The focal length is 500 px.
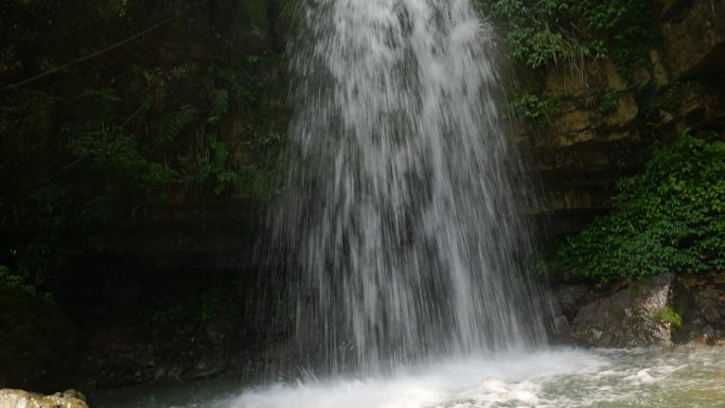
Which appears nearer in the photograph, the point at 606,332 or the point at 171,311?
the point at 606,332

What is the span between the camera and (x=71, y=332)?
680cm

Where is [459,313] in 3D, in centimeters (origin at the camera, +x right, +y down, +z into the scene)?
(173, 195, 887)

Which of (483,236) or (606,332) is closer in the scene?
(606,332)

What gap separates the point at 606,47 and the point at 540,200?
2.88 metres

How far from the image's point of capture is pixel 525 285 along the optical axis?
9.02 m

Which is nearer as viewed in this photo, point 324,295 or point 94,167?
point 94,167

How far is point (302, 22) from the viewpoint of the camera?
9.60m

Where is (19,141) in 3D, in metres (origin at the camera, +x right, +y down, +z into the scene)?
(-5.28, -0.96, 7.66)

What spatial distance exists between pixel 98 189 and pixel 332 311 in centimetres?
461

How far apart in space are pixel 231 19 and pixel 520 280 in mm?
7043

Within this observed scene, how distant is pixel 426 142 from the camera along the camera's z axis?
8867mm

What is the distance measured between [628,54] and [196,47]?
750cm

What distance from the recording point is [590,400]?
15.8 feet

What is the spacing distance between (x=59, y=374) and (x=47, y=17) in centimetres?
548

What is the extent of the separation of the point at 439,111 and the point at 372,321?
3973mm

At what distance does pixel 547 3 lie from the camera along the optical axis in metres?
8.77

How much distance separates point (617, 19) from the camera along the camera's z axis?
8.53m

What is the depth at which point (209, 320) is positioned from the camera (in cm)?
967

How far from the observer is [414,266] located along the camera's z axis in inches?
366

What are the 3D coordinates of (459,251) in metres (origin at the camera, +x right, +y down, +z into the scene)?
(1.78, 0.87, 9.12)
